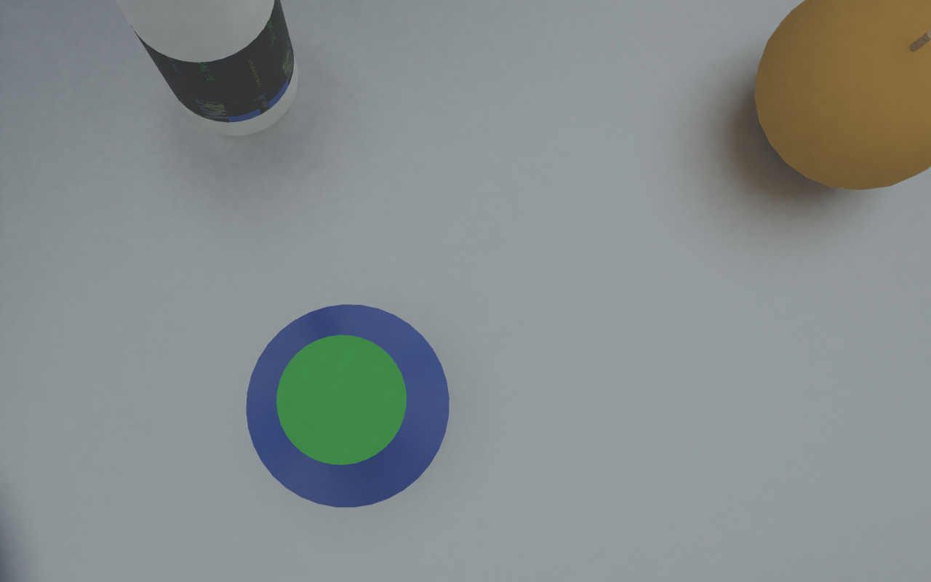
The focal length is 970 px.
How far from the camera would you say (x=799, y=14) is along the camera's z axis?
1.043ft

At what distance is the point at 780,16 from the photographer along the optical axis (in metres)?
0.367

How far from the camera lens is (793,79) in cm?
31.1

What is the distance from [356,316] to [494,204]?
10.7 centimetres

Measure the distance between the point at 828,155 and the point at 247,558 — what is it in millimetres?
232

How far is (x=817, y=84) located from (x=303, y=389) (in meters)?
0.190

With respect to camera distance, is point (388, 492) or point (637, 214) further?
point (637, 214)

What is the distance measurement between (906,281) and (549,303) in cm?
13.2

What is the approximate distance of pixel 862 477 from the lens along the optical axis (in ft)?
1.123

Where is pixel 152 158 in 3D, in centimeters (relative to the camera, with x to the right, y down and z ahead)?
(-11.0, -4.6, 34.1)

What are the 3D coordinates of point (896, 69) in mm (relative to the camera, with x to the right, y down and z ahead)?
(132, -68, 297)

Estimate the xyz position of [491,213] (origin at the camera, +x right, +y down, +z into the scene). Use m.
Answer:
(0.009, -0.028, 0.347)

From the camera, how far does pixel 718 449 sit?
13.39 inches

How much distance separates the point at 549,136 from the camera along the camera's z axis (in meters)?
0.353

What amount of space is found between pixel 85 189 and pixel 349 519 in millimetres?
146

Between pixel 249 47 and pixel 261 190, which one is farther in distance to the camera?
pixel 261 190

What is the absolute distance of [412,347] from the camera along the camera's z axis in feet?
0.835

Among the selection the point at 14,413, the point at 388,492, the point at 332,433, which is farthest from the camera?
the point at 14,413

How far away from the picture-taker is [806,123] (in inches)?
12.27

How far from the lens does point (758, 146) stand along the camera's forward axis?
1.175 ft

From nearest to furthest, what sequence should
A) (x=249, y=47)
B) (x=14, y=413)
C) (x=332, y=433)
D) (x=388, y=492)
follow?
(x=332, y=433), (x=388, y=492), (x=249, y=47), (x=14, y=413)

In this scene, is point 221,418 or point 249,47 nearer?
point 249,47

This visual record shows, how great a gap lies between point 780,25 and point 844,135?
0.048 meters
